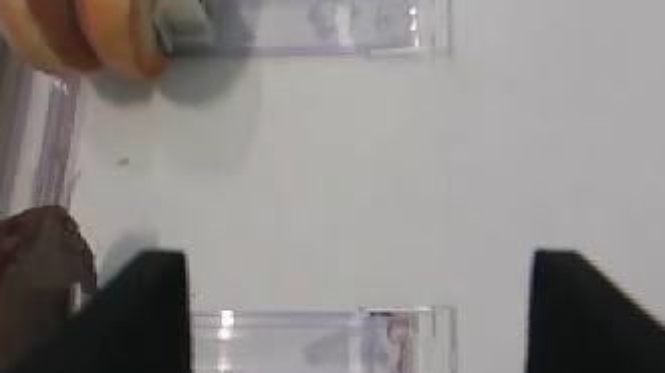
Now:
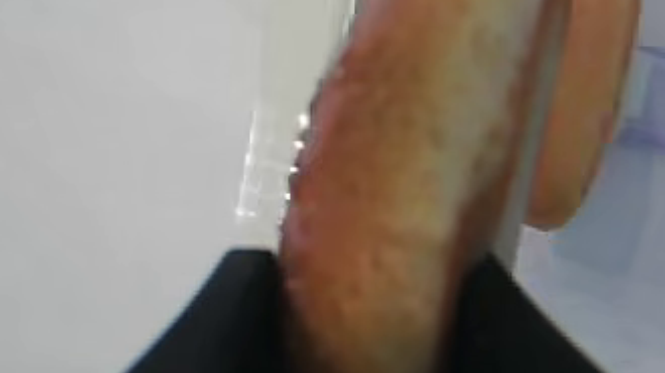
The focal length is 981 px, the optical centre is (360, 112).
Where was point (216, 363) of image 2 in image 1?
on the gripper
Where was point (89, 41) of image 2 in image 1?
out of view
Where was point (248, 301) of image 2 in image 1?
on the gripper
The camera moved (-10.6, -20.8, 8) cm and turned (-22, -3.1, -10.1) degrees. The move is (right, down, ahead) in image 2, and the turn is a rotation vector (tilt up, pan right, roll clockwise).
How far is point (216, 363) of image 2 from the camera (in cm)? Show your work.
Same point in image 1: it moves with the camera, so can't triangulate
Depth by eye ~ 8.9 cm
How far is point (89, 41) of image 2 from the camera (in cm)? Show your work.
Same point in image 1: out of view, so can't triangulate
Depth by eye ~ 34.9 cm
